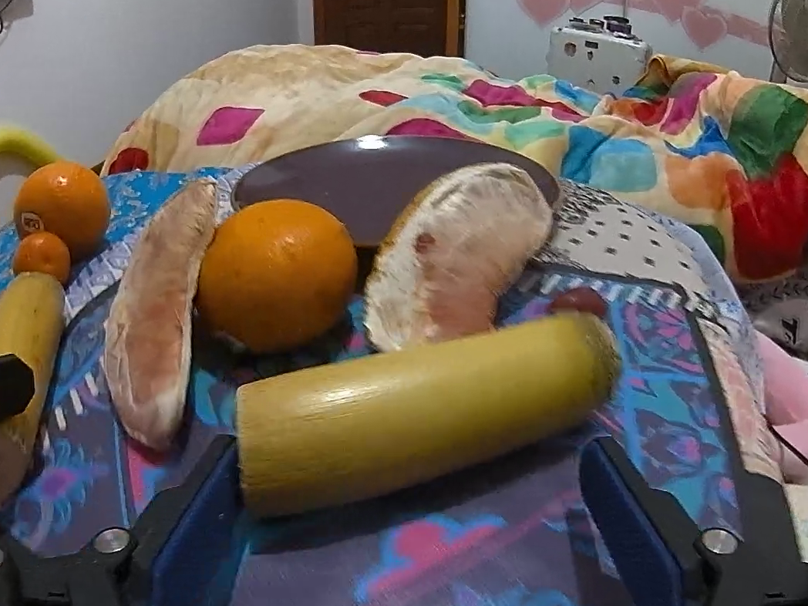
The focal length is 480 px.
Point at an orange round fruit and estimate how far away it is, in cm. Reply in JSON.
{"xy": [278, 274], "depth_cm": 14.9}
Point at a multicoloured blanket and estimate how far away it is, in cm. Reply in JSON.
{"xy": [779, 173], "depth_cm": 43.6}
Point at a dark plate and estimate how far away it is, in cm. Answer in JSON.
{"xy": [364, 180], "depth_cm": 30.5}
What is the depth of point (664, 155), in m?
0.50
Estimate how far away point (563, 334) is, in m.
0.13
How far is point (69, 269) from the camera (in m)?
0.22
